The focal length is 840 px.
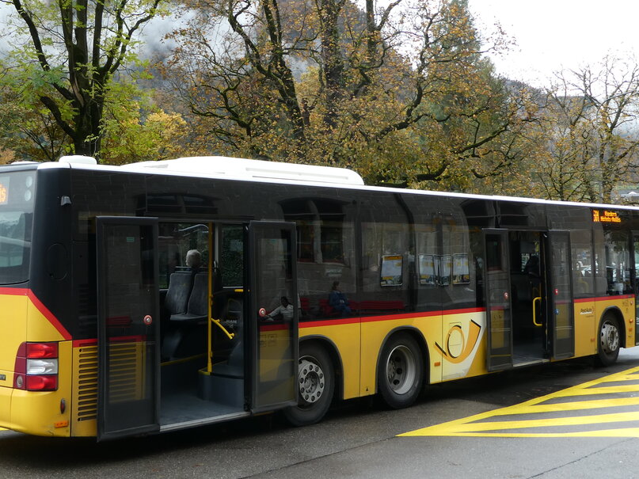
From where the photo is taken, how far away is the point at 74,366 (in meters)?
7.25

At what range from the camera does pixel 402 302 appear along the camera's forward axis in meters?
10.8

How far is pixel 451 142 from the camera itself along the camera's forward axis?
26126 mm

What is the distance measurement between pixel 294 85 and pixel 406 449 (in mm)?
21328

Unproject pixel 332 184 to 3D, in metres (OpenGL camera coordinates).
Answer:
(0.15, 0.67, -10.12)

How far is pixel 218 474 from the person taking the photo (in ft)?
24.4

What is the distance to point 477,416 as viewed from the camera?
10.5 metres

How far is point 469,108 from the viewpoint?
27.3 meters

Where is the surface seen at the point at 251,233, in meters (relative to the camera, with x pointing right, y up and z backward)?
(-0.73, 0.06, -8.91)

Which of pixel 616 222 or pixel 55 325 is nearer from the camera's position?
pixel 55 325

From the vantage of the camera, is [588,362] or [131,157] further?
[131,157]

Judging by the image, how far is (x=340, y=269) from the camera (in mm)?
9909

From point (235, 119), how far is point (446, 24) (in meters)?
7.45

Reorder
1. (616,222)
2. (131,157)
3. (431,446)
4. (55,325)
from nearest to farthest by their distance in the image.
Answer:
(55,325), (431,446), (616,222), (131,157)

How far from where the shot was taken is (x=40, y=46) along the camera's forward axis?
26.3 meters

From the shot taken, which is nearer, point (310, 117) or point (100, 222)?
point (100, 222)

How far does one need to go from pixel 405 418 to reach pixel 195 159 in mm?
4035

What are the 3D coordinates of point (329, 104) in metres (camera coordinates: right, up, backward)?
(0.31, 4.09, -25.35)

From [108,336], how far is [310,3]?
69.8 feet

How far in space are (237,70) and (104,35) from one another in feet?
15.3

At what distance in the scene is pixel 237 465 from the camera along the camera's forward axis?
7799mm

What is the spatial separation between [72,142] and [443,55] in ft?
42.9

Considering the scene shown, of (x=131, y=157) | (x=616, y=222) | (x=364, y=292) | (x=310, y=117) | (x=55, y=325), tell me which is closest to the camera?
(x=55, y=325)
